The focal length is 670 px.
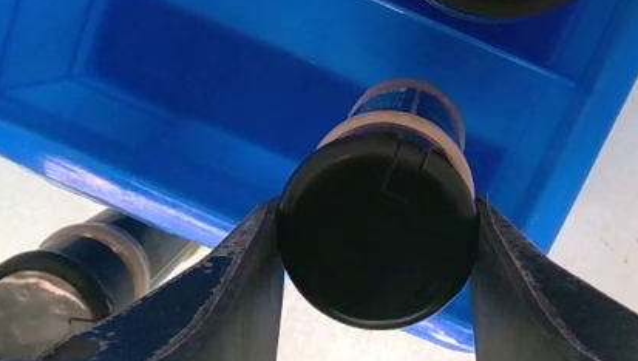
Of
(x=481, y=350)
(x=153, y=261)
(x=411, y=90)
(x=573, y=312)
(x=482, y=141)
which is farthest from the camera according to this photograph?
(x=482, y=141)

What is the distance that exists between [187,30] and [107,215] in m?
0.084

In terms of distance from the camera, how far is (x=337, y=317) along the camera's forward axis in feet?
0.454

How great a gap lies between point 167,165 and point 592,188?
6.85 inches

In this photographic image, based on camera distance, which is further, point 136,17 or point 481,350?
point 136,17

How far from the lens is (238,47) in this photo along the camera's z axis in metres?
0.281

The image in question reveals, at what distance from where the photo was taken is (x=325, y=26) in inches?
10.76

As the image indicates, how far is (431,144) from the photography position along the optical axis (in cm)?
13.2

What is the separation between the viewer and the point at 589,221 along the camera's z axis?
11.03 inches

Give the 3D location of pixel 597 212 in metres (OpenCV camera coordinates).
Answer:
(0.121, 0.014, 0.279)

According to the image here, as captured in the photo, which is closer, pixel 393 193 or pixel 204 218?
pixel 393 193

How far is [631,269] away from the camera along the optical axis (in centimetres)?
28.2

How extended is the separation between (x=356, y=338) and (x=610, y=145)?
14.3 cm

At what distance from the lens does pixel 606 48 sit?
189 mm

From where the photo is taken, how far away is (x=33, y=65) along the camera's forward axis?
0.833 ft

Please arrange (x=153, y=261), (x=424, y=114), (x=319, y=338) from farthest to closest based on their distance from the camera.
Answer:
(x=319, y=338), (x=153, y=261), (x=424, y=114)

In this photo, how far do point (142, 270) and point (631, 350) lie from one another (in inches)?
7.53

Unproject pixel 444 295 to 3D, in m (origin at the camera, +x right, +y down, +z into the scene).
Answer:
(0.026, 0.023, 0.134)

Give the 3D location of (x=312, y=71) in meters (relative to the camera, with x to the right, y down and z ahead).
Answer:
(-0.002, -0.046, 0.279)

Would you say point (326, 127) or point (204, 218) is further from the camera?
point (326, 127)

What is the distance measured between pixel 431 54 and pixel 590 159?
0.315 ft

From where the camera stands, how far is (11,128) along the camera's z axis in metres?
0.219

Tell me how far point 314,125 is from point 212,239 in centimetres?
8.5
